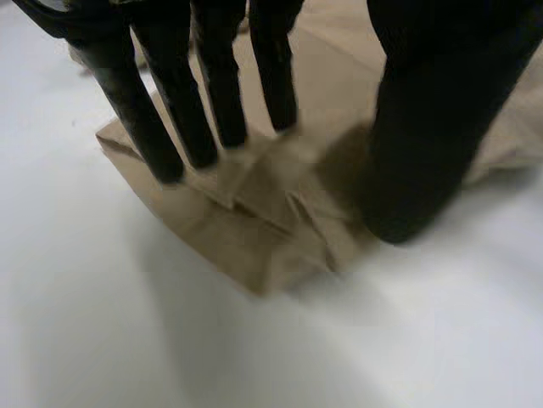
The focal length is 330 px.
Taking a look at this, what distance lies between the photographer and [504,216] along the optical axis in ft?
0.613

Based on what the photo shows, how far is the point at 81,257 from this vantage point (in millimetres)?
187

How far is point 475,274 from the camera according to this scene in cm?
16.9

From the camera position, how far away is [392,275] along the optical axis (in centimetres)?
17.0

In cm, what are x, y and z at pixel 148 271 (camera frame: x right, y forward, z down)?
(-6.7, 18.0, 3.5)

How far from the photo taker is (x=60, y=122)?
0.261 m

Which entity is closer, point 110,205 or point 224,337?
point 224,337

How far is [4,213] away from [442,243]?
268 mm

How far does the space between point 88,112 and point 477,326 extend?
299 millimetres

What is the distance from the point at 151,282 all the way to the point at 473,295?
0.539ft

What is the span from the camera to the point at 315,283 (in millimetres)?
172

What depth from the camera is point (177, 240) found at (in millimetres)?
189

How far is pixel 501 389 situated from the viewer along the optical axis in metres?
0.142

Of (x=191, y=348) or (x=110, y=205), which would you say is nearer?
(x=191, y=348)

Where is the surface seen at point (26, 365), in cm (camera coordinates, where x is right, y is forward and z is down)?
(-11.7, 15.7, 7.6)

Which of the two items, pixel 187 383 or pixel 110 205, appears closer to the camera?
pixel 187 383

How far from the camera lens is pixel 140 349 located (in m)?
0.160

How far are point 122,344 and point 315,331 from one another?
0.308 feet

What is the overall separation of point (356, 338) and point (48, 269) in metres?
0.169

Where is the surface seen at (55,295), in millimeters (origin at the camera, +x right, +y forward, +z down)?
(-115, 175, 47)

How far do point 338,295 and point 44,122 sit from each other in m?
0.260
